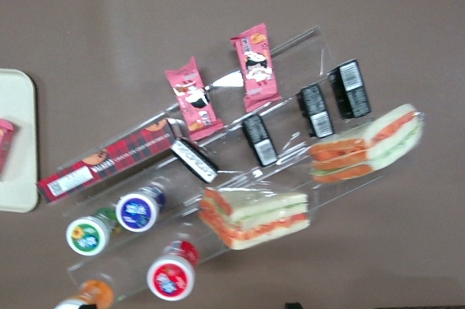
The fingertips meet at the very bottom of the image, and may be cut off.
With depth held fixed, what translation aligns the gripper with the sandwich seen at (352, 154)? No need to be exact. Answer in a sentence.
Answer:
Pointing the fingers straight at the sandwich seen at (352, 154) calls for a shift of 0.16 meters to the right and 0.08 meters up.
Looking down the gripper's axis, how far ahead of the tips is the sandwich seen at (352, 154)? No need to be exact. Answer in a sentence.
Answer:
The approach depth from the fingertips to the sandwich seen at (352, 154) is about 0.20 meters.
